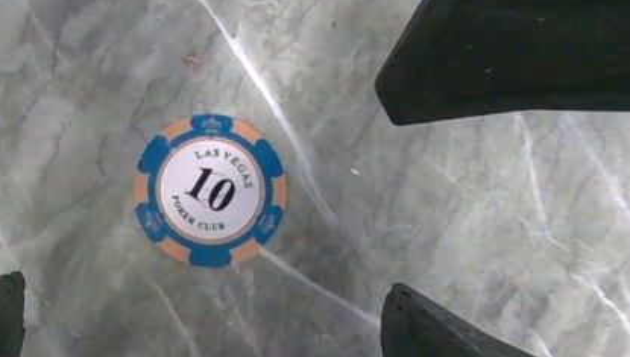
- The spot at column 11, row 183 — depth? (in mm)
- approx. 159 mm
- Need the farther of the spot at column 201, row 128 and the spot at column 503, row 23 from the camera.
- the spot at column 201, row 128
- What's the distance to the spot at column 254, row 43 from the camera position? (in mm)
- approx. 181 mm
